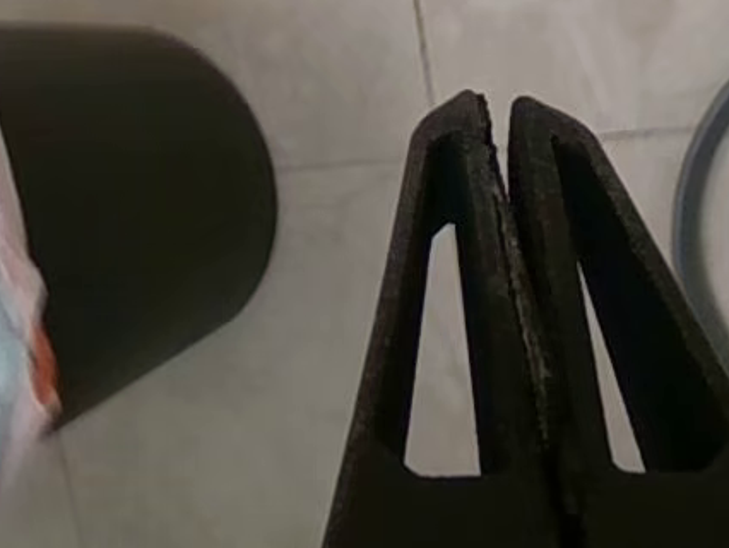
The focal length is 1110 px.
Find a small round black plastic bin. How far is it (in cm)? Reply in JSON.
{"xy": [134, 142], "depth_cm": 51.2}
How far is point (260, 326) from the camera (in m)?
0.660
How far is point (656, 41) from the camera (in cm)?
53.9
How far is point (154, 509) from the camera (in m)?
0.722
